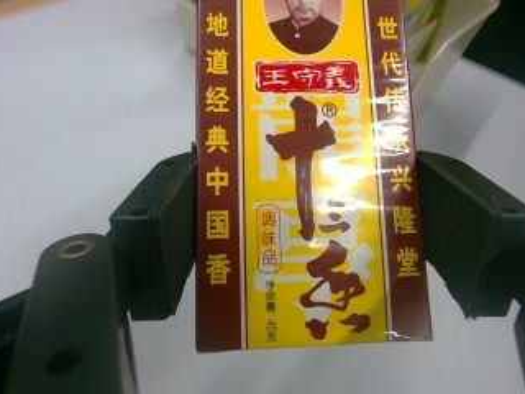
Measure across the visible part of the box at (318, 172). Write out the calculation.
True size ≈ 5.2 cm
Opposite edges: (196, 176), (415, 170)
Size in the image = sqrt((415 - 196)^2 + (176 - 170)^2) = 219 px
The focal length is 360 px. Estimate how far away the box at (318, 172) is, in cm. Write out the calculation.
Depth = focal length * true size / size in the image = 360 * 5.2 / 219 = 8.5 cm
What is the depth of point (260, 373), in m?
0.171
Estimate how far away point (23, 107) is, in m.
0.258
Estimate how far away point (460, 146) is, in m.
0.303
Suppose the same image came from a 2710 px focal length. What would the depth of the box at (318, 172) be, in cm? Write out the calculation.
Depth = focal length * true size / size in the image = 2710 * 5.2 / 219 = 64.3 cm
